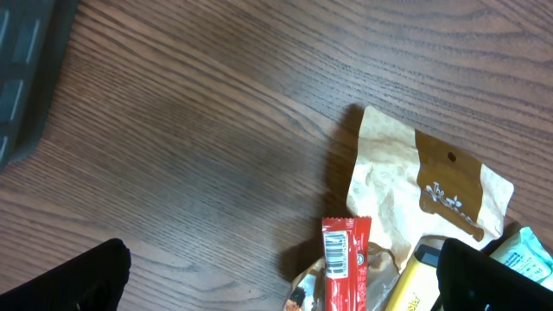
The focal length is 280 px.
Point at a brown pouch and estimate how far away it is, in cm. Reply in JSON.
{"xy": [429, 193], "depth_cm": 18.5}
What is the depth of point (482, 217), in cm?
20.6
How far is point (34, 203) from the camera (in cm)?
22.5
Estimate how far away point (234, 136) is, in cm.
21.7
